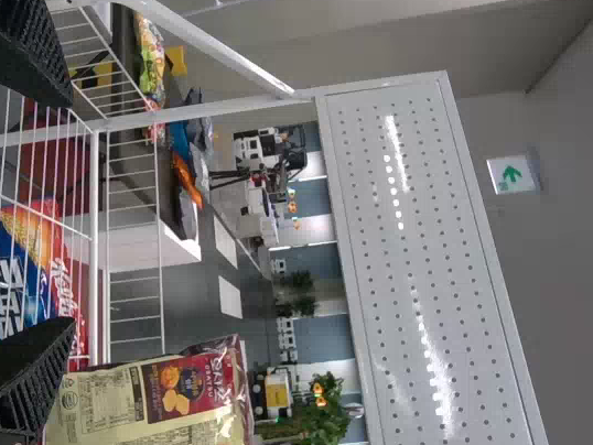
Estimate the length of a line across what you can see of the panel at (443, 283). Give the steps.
Actual size ≈ 19.0 cm
Endpoints: (348, 301), (501, 273)
Size in pixels = sqrt((501 - 348)^2 + (301 - 273)^2) = 156 px
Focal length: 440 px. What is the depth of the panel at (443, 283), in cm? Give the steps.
Depth = focal length * actual size / size in pixels = 440 * 19.0 / 156 = 53.6 cm
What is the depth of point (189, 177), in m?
1.746
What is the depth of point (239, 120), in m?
2.460
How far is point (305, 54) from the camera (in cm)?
205.7
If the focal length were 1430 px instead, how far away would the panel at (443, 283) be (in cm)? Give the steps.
Depth = focal length * actual size / size in pixels = 1430 * 19.0 / 156 = 174.2 cm
